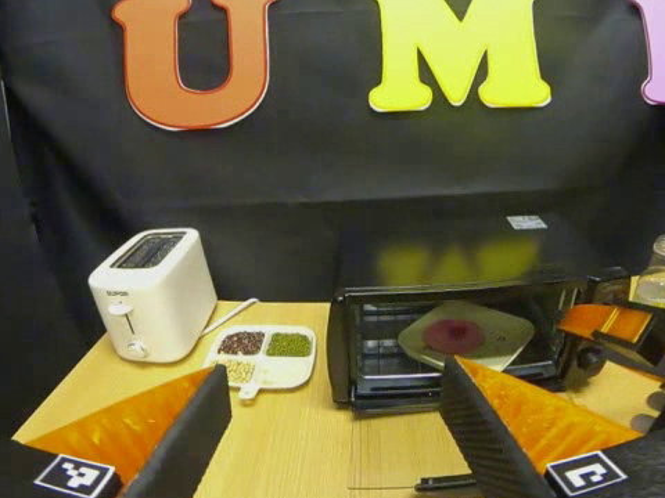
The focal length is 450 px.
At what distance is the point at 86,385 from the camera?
1.661ft

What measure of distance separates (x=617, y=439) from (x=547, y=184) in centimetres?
72.2

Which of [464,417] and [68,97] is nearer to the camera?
[464,417]

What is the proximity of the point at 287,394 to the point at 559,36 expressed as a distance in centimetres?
77.2

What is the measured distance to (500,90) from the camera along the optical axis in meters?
0.660

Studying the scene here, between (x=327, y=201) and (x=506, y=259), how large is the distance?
1.180 ft

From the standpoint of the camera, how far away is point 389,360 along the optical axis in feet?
1.675

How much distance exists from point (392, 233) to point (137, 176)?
0.463 metres

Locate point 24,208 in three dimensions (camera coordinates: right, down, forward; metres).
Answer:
(-0.560, -0.061, 0.660)

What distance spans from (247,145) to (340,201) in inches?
7.36

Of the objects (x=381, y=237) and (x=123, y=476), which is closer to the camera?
(x=123, y=476)

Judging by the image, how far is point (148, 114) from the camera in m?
0.671

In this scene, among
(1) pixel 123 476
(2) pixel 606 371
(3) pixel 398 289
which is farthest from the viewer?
(2) pixel 606 371

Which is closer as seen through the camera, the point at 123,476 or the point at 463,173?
the point at 123,476

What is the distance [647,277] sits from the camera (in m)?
0.470

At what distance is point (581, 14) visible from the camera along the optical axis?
59.3 centimetres

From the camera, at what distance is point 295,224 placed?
74.6cm

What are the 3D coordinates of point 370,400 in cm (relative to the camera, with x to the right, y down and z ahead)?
(4.2, 19.8, 47.7)

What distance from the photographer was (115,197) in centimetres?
72.0

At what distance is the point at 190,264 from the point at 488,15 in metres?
0.659

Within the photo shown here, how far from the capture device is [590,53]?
0.617 meters

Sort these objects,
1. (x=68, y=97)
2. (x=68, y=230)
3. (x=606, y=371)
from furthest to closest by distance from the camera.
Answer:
1. (x=68, y=230)
2. (x=68, y=97)
3. (x=606, y=371)

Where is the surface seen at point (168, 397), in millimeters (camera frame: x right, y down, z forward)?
(-51, 55, 126)
